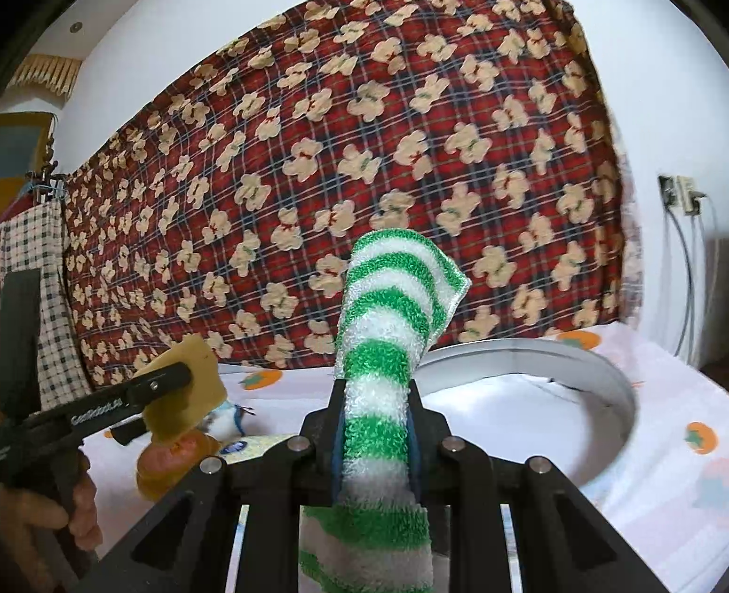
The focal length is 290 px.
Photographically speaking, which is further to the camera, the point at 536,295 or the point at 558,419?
the point at 536,295

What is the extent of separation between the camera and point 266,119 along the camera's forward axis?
442 millimetres

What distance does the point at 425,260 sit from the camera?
0.141 metres

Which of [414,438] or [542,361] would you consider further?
[542,361]

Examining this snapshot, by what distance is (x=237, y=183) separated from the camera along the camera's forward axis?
47.3 centimetres

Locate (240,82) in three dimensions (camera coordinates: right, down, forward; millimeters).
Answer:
(-263, -457, 445)

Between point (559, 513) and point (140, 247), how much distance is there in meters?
0.820

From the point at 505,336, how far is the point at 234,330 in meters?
0.530

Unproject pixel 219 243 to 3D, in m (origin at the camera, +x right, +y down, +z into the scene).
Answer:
(-0.284, -0.108, 0.511)

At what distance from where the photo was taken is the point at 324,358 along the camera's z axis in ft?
1.790

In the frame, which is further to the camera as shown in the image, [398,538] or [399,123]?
[399,123]

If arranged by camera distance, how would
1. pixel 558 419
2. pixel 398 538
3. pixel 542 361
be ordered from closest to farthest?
pixel 398 538
pixel 558 419
pixel 542 361

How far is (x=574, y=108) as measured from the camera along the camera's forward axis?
13.39 inches

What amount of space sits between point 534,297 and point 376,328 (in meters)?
0.453

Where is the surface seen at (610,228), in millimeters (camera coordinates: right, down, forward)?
(444, -133, 372)

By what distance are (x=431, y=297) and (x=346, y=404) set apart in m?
0.064

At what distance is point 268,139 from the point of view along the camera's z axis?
443 millimetres

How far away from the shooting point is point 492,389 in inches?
13.09

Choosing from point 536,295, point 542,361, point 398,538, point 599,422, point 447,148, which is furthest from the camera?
point 536,295

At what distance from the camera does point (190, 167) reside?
1.645ft

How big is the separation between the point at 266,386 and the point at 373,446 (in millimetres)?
476

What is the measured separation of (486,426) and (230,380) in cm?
50.9

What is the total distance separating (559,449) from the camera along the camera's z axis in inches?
7.69
